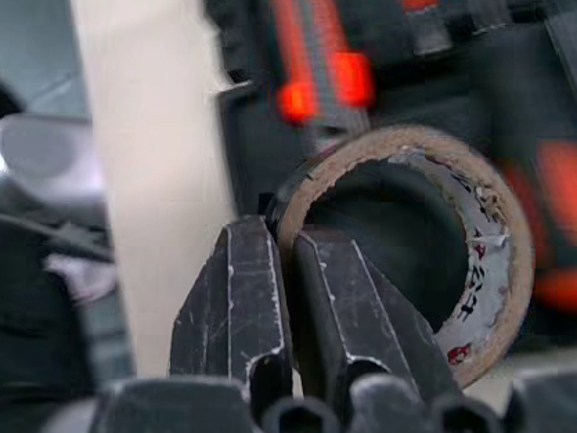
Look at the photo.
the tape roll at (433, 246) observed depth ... 12.9 cm
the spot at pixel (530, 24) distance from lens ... 18.2 cm
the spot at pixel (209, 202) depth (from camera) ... 21.2 cm
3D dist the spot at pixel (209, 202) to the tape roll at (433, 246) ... 10.6 cm
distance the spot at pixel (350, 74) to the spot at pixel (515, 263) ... 10.3 cm
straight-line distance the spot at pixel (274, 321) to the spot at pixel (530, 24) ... 16.0 cm
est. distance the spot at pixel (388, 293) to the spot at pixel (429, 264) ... 5.7 cm
